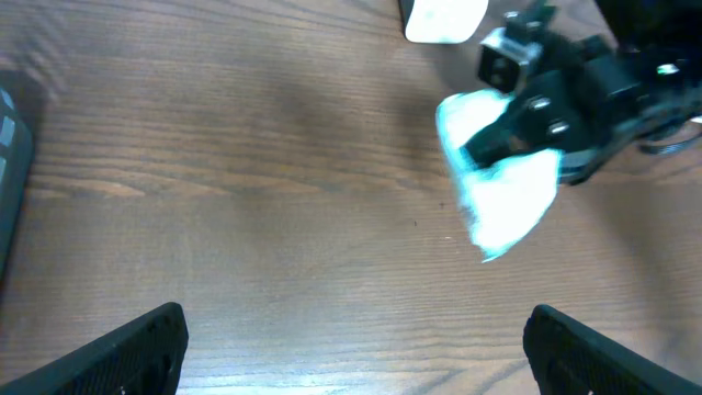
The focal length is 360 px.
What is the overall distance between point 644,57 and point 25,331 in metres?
0.484

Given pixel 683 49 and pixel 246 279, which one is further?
pixel 246 279

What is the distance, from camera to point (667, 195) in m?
0.455

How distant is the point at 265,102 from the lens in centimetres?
37.0

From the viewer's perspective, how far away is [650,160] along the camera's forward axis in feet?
1.527

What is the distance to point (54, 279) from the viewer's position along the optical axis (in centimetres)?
28.9

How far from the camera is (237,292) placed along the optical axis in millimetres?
316

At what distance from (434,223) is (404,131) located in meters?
0.107

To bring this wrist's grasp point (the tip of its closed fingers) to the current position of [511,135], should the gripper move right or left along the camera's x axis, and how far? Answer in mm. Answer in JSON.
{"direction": "right", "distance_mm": 105}

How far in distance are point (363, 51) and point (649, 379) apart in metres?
0.409

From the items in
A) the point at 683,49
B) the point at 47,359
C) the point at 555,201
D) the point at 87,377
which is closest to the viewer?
the point at 87,377

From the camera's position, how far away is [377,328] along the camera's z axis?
1.098ft

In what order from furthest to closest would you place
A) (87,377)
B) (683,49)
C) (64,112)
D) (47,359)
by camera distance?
(64,112) > (47,359) > (683,49) > (87,377)

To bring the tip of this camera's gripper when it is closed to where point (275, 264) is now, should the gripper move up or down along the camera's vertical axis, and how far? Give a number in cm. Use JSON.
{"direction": "down", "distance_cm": 2.8}

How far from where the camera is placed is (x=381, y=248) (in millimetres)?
355

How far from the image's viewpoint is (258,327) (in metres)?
0.312

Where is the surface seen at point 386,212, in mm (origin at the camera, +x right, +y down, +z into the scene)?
(33, 15, 367)

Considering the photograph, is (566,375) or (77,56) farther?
(77,56)

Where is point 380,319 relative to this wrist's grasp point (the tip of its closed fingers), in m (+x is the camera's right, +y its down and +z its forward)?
(0.025, 0.082, 0.242)

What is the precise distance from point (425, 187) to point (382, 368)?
185 mm

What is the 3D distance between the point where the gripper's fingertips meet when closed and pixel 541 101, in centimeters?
20.9

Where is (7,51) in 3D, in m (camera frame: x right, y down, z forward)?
(-0.322, -0.136, 0.328)

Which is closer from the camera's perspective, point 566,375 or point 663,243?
point 566,375

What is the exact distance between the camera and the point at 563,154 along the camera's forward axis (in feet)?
0.726

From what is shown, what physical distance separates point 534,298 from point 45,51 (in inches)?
21.53

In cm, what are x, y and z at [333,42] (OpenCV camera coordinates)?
(-2.4, -17.8, 40.7)

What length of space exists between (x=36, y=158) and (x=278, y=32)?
0.260m
